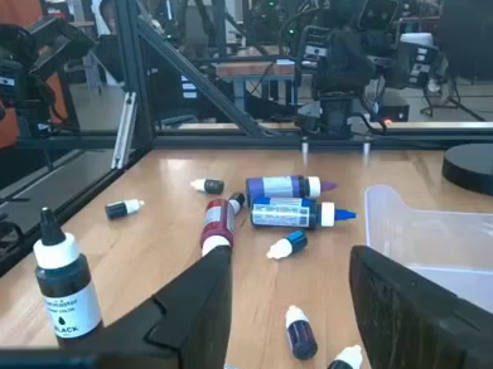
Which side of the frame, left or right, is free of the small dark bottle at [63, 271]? Right
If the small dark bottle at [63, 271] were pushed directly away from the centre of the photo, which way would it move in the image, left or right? Left
